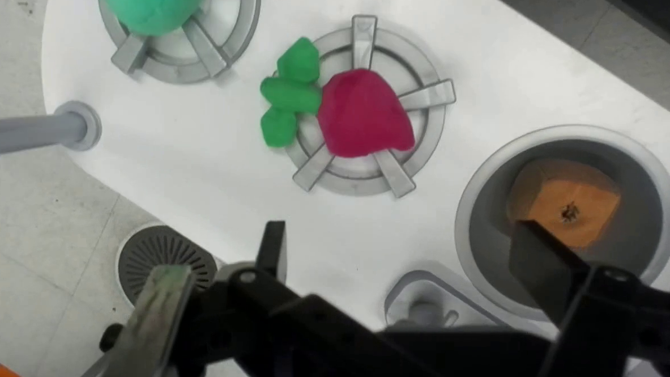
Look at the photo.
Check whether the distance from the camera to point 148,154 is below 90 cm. Yes
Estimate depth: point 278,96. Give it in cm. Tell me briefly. Looks like 31.9 cm.
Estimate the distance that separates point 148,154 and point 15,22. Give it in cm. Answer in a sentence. My estimate is 80.3 cm.
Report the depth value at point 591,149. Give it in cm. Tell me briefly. Roughly 34.7 cm.
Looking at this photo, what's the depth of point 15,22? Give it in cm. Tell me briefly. Depth: 88.8 cm.
